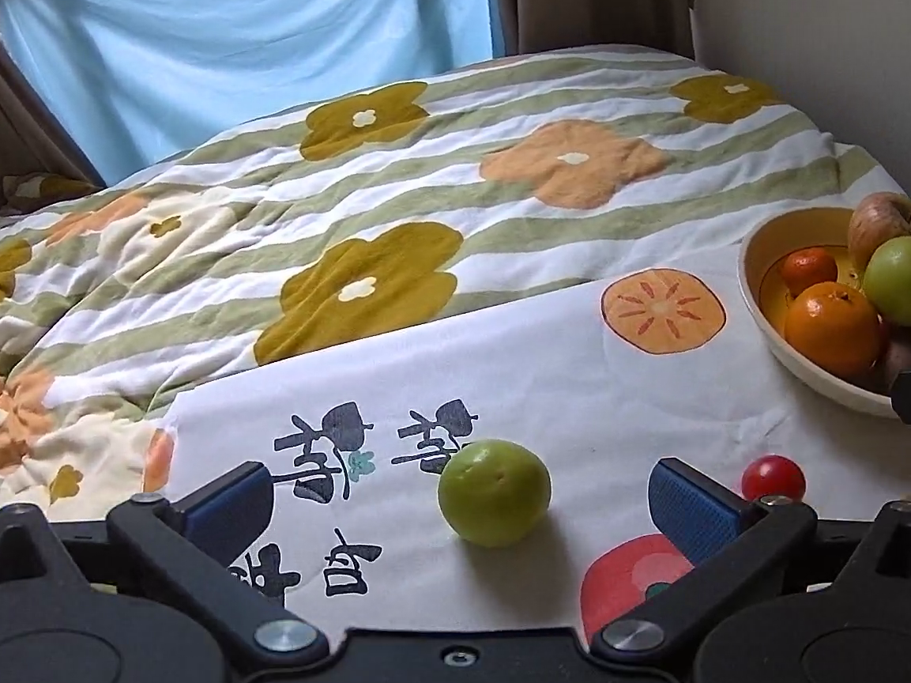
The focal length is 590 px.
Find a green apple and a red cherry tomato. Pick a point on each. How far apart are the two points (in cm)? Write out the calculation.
Green apple: at (494, 488), depth ≈ 25.0 cm
Red cherry tomato: at (770, 474), depth ≈ 24.7 cm
Difference across the image ≈ 13.3 cm
Depth difference = 25.0 - 24.7 = 0.3 cm
Distance = √(difference across the image² + depth difference²) = √(13.3² + 0.3²) = 13.3 cm
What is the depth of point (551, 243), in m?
0.732
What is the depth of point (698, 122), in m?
0.932
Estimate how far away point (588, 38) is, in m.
1.386
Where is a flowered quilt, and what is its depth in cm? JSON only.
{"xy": [20, 356], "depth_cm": 77.4}
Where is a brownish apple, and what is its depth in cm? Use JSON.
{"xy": [885, 213], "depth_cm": 30.6}
